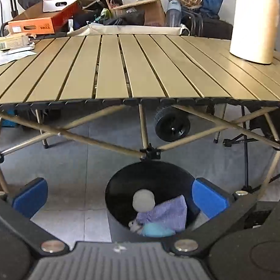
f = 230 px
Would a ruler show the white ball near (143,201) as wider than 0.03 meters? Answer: yes
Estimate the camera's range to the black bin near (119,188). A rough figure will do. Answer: 0.56 meters
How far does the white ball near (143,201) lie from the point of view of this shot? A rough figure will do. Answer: 0.60 meters
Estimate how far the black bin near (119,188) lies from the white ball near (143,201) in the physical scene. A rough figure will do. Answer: 0.09 meters
